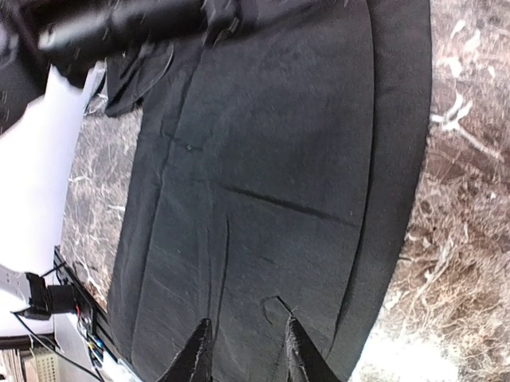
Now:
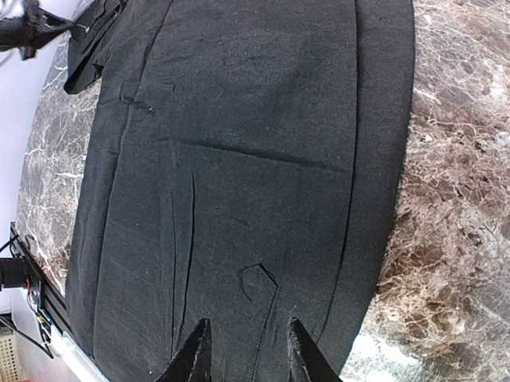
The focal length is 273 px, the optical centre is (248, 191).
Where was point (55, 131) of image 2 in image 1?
[103, 162]
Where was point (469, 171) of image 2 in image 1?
out of view
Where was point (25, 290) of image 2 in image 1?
[75, 317]
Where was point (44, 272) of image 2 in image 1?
[96, 301]
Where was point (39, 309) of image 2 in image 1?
[89, 335]
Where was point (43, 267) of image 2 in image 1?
[95, 296]
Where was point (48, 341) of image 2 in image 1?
[99, 366]
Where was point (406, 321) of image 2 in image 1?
[465, 356]
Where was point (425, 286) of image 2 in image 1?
[483, 326]
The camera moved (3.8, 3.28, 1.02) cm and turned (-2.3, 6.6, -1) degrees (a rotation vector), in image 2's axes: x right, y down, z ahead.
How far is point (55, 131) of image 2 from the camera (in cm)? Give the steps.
Same point in image 1: (103, 162)
Lens distortion: too large to triangulate
Estimated depth ≈ 40.1 cm
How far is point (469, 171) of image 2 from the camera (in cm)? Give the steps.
Same point in image 1: out of view, so can't triangulate
Estimated depth ≈ 12.6 cm
